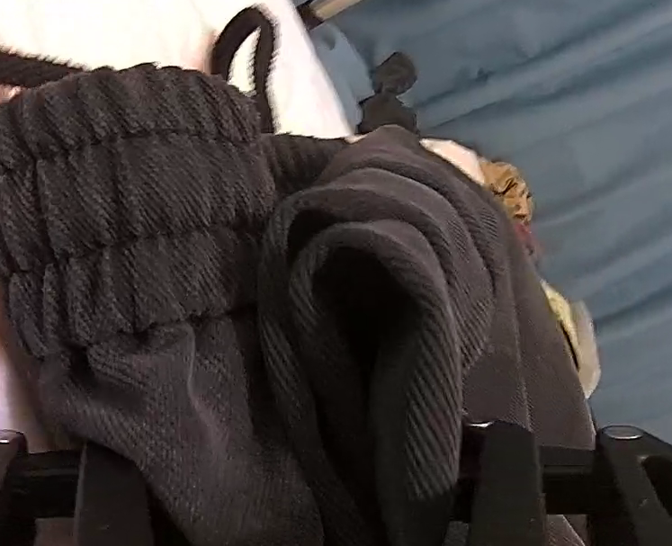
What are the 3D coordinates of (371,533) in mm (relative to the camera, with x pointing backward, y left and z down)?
(-102, -6, 41)

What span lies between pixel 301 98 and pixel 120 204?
281mm

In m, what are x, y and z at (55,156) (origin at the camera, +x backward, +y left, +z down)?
(-0.108, 0.048, -0.019)

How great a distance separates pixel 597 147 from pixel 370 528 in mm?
1485

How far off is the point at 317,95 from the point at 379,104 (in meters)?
0.90

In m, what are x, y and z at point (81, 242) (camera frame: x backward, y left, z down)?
(-0.108, 0.042, -0.005)

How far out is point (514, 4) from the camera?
4.275 ft

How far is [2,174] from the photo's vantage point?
0.11m

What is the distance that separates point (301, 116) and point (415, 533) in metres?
0.30

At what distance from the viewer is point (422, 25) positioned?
1340 millimetres

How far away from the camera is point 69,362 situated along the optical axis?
0.11 meters

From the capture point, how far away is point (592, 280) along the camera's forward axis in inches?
61.61

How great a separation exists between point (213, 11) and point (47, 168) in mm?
221

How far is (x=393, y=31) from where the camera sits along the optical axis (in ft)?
4.42

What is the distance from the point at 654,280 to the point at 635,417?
44.8cm

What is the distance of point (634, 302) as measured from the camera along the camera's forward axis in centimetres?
158.3

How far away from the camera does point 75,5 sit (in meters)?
0.20

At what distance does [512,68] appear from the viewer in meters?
1.37
